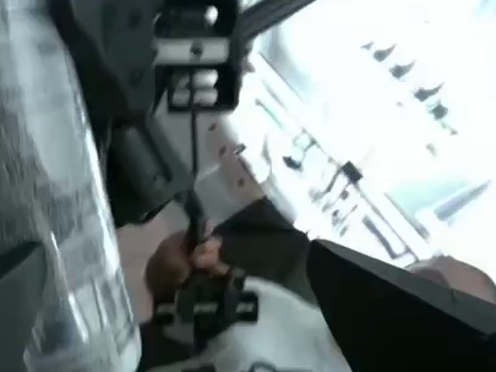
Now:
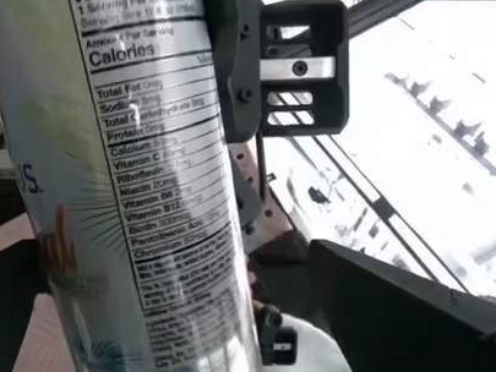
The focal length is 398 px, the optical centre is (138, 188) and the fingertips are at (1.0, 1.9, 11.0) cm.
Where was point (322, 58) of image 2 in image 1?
[217, 43]
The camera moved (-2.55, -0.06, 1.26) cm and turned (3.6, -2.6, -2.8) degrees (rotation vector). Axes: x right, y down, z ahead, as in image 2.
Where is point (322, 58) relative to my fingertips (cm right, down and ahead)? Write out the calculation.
Match in image 1: (217, 43)
Lens distortion: small
Without the rotation = (217, 43) rotated by (-3.6, 2.6, 2.8) degrees = (240, 74)
Disparity in x = 240 − 322 = -82 px
Pixels from centre = 240 − 138 = 102 px
Depth = (focal length × move right − pixels from centre × move ahead) / disparity = (398 × (-2.55) − 102 × 1.26) / (-82) = (-1014.9 − 128.52) / (-82) = -1143.42 / (-82) = 13.9 cm
Right of the camera = (x − centre x) × depth / focal length = (322 − 138) × 13.9 / 398 = 6.4 cm
Down from the camera = (y − centre y) × depth / focal length = (58 − 188) × 13.9 / 398 = -4.5 cm
From the fingertips = (right, down, depth) − fingertips = (6.4, -4.5, 13.9) − (1.0, 1.9, 11.0) = (5.4, -6.4, 2.9) cm
Is that point where the fingertips would close? no
